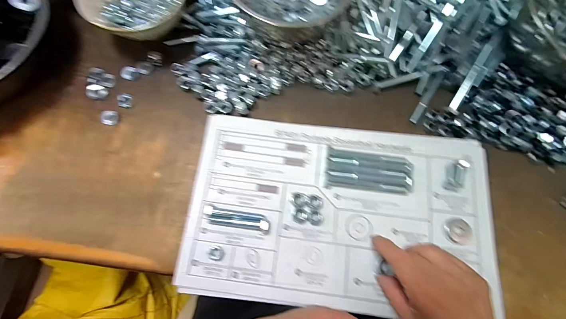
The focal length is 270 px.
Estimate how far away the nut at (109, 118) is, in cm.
39.1
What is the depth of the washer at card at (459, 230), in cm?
33.8
